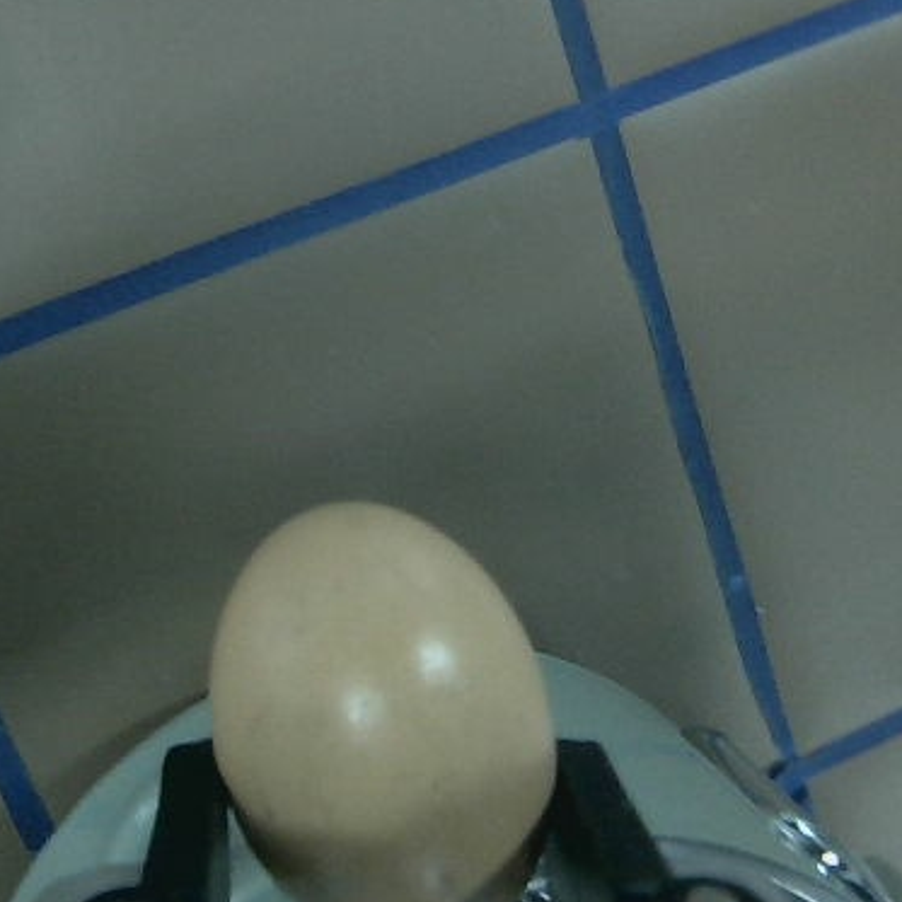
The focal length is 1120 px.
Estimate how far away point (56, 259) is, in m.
0.32
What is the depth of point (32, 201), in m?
0.31
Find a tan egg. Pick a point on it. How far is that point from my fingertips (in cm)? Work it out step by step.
Where the fingertips would meet: at (383, 814), depth ≈ 16.0 cm
Tan egg: at (383, 729), depth ≈ 14.2 cm
Forward = object depth - fingertip depth = 14.2 - 16.0 = -1.8 cm
Right of the fingertips ≈ -0.1 cm
Down from the fingertips ≈ -1.7 cm
Distance = sqrt(forward^2 + right^2 + down^2) = sqrt((-1.8)^2 + (-0.1)^2 + (-1.7)^2) = 2.5 cm
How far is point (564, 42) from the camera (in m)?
0.34
